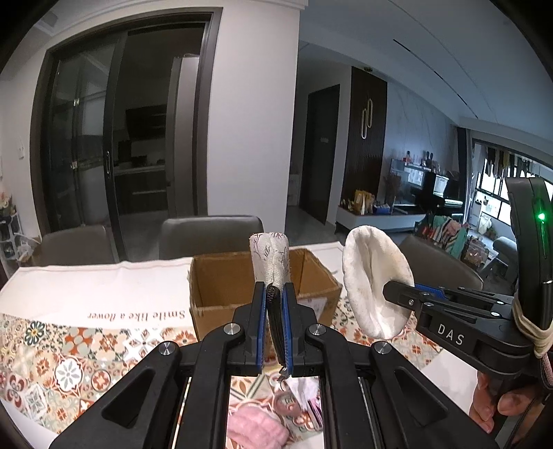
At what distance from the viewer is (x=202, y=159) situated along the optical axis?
4.207ft

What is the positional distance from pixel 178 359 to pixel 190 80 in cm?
165.7

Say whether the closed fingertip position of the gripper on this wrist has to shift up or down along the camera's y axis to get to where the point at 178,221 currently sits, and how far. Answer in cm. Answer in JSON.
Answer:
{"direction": "up", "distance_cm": 8.2}

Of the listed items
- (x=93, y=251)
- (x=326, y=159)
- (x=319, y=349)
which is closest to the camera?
(x=319, y=349)

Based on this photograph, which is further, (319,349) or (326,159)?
(326,159)

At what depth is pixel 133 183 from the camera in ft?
8.99

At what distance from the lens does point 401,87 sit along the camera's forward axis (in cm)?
218.0

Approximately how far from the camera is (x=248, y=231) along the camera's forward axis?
0.73 metres

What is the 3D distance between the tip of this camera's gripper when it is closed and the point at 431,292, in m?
0.13

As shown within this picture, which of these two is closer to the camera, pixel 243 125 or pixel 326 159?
pixel 243 125

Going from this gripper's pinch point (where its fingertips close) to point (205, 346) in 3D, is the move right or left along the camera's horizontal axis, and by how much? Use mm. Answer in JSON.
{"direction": "left", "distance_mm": 25}

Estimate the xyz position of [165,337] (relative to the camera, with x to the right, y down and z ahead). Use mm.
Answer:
(-224, 212, 359)

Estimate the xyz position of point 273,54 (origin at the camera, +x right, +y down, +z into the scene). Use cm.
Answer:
(-0.4, -126.5, 108.9)

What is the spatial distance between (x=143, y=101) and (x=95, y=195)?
162.5 centimetres

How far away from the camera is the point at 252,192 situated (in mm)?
1488

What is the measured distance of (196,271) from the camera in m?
0.39

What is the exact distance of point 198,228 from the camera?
69.5 centimetres

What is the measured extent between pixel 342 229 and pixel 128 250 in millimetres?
2666

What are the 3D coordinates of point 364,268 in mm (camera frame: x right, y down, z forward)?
(84, 31, 184)

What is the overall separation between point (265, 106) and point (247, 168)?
1.505ft

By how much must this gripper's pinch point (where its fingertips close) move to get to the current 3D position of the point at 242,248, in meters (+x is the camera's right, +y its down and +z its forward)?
(-0.108, 0.010, 0.599)

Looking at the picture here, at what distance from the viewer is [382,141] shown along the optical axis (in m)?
2.50

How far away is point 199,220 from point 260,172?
0.85 metres

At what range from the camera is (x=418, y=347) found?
1.143 ft

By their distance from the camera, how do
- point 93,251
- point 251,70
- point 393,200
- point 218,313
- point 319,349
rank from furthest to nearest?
point 393,200 → point 251,70 → point 93,251 → point 218,313 → point 319,349

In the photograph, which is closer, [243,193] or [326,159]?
[243,193]

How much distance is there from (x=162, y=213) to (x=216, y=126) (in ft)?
7.72
